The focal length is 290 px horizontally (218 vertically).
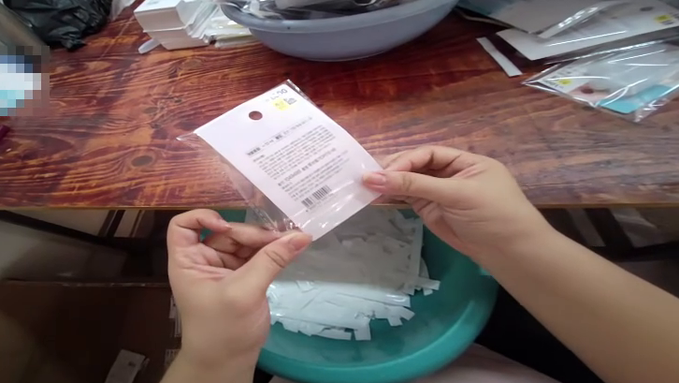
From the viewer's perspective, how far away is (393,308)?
0.375m

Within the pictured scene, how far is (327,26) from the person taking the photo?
0.287 m

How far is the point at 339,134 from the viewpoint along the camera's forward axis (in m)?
0.215

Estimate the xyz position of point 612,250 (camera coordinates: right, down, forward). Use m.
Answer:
(0.579, 0.162, 0.839)

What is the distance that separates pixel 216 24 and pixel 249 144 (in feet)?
1.552

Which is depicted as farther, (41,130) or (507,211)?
(41,130)

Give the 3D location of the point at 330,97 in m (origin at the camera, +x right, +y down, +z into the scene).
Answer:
(-0.011, -0.158, 0.369)

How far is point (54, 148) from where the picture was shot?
346 millimetres

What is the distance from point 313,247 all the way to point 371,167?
221mm

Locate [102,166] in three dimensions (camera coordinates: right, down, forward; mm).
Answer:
(-309, -39, 323)

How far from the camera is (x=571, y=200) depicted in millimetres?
298

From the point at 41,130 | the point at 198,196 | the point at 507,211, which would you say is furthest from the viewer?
the point at 41,130

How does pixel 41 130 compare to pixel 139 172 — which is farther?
pixel 41 130

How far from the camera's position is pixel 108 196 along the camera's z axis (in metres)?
0.301

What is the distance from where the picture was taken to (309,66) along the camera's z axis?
40.3cm

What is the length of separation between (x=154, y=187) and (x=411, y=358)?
1.028 feet

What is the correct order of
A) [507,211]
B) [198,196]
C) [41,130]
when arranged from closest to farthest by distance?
[507,211] < [198,196] < [41,130]

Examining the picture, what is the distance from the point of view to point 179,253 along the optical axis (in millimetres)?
187

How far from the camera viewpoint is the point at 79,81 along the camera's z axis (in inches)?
16.76

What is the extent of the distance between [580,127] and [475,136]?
8.9 cm

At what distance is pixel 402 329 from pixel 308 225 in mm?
227

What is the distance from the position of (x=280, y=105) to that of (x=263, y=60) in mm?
298
